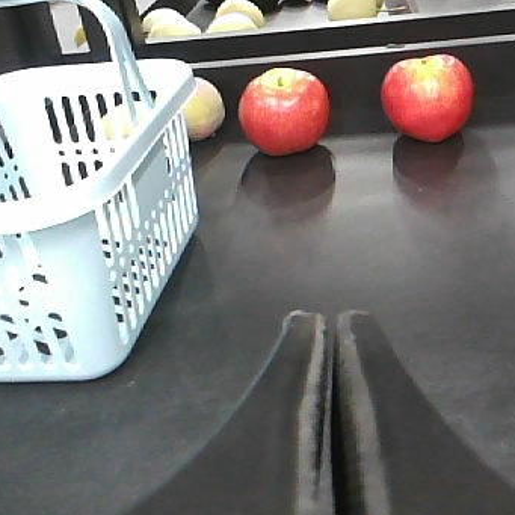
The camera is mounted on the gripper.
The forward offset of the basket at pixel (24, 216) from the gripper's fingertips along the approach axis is 29.2cm.
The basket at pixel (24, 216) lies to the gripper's left.
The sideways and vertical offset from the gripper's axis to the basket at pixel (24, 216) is 16.8cm to the left and 9.9cm down.
